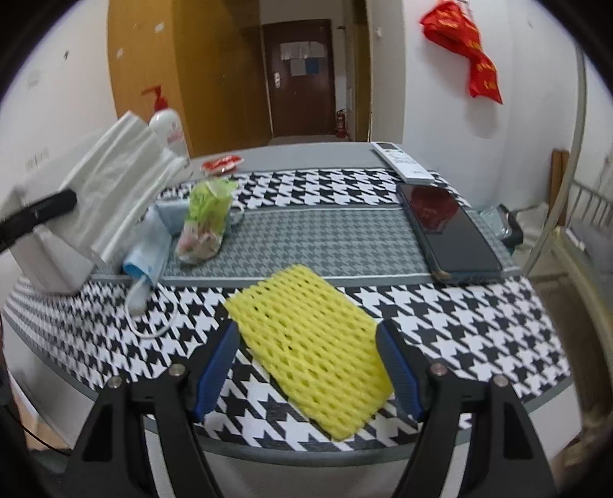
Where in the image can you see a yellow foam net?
(310,344)

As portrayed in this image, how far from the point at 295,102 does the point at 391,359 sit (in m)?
3.915

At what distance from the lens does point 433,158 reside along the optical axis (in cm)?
112.4

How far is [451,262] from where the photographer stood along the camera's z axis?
17.0 centimetres

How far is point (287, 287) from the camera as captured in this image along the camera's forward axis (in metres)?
0.163

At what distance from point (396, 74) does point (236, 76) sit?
5.455 feet

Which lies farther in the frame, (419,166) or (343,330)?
(419,166)

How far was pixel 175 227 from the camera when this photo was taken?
0.235 metres

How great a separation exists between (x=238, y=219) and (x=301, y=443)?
23.1cm

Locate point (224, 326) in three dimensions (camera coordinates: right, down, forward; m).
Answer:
(-0.039, 0.031, 0.104)

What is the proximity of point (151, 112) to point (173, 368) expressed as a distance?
170.3 cm

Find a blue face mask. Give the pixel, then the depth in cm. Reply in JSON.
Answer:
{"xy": [149, 252], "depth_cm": 18.6}

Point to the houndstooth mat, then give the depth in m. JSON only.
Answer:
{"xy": [459, 306], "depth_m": 0.153}

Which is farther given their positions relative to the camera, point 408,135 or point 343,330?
point 408,135

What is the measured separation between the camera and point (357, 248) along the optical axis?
209mm

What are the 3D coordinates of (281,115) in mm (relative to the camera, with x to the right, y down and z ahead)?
(-414, -2330, 3225)

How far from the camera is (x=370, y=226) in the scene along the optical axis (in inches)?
9.17

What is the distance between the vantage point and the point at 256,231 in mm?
239

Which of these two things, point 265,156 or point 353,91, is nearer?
point 265,156

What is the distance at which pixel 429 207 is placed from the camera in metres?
0.234

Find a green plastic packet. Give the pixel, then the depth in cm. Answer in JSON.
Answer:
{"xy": [207, 218], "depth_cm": 19.2}
